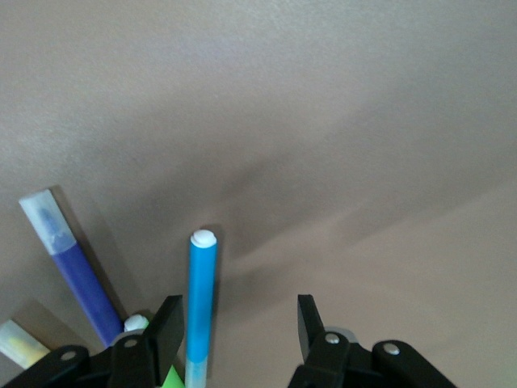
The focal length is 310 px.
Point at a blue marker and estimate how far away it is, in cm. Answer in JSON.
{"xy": [203, 242], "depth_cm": 18.5}
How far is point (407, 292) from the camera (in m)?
0.22
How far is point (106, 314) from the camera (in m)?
0.20
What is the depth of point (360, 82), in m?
0.17
